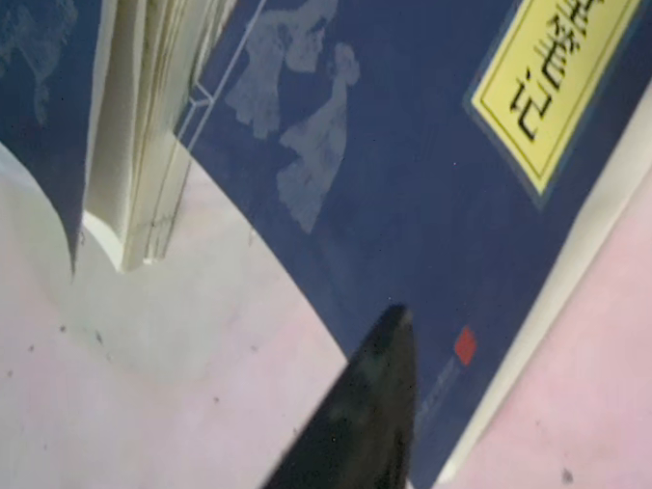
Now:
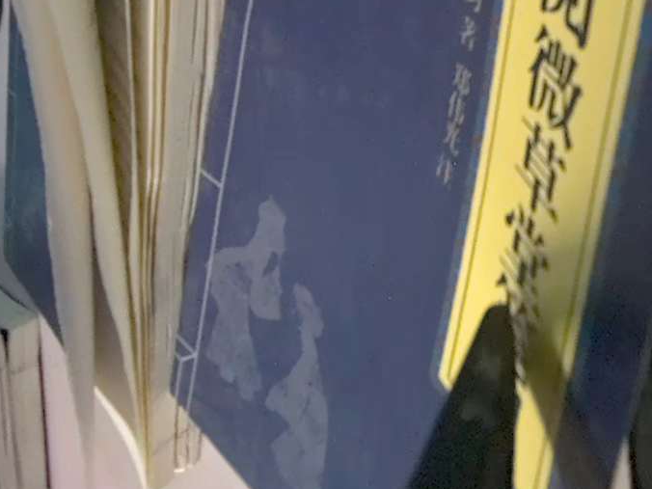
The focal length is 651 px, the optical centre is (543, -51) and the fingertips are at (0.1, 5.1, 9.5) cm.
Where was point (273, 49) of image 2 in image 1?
out of view
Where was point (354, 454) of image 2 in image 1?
[364, 175]
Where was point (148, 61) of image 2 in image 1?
out of view
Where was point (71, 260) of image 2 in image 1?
[109, 17]
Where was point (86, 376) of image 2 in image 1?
[85, 147]
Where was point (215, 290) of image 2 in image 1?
[251, 46]
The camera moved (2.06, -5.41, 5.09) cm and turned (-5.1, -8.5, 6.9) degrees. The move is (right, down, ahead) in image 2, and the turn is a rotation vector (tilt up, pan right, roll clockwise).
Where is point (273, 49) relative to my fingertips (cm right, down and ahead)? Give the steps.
In image 1: out of view, so can't triangulate
Depth: about 13.4 cm
Right of the camera: about -5.6 cm
Down from the camera: about 1.9 cm
Offset = (right, down, depth) - fingertips = (-5.6, 1.9, 13.4) - (0.1, 5.1, 9.5) = (-5.7, -3.2, 3.9) cm
Between the fingers? no
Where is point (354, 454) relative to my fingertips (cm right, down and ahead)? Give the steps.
In image 1: (364, 175)
Lens distortion: small
Corrected for the turn = (364, 175) rotated by (5.1, 8.5, -6.9) degrees = (491, 120)
Parallax in y = 120 - 454 = -334 px
Pixels from centre = 120 - (-51) = 171 px
Depth = (focal length * move down - pixels from centre * move ahead) / parallax = (651 * (-5.41) - 171 * 5.09) / (-334) = (-3521.91 - 870.39) / (-334) = -4392.3 / (-334) = 13.2 cm
Right of the camera: about -3.8 cm
Down from the camera: about 9.6 cm
Offset = (right, down, depth) - fingertips = (-3.8, 9.6, 13.2) - (0.1, 5.1, 9.5) = (-3.9, 4.5, 3.7) cm
Between the fingers? no
